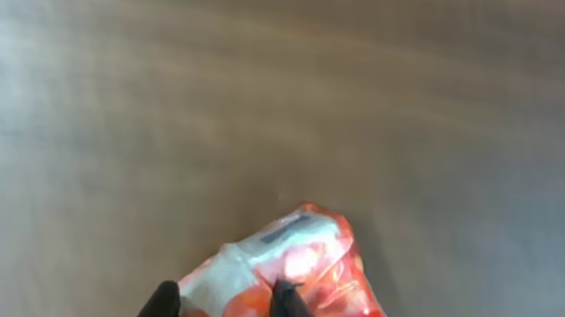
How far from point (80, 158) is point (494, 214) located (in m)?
0.107

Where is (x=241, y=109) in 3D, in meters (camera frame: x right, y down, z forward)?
(-0.011, -0.012, 0.118)

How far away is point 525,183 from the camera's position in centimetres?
12.9

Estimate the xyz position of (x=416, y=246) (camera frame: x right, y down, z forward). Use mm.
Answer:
(34, 23, 127)

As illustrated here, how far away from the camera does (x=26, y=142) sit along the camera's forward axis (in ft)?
0.366

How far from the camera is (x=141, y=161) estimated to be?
11.6 cm

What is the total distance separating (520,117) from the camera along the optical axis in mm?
127

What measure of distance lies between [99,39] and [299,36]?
5.0 centimetres

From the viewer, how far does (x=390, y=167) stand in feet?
0.407

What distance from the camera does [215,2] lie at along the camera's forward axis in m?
0.114

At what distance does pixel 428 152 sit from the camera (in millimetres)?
125

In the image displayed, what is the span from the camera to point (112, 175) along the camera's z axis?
11.5 centimetres

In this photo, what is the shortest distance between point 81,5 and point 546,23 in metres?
0.118

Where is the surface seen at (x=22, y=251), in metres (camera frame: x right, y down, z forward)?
(-0.066, 0.024, 0.114)

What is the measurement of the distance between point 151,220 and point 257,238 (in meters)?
0.028

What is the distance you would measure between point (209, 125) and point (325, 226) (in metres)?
0.037

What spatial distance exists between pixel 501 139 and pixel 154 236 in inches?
3.63

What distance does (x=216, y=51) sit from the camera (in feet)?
0.378
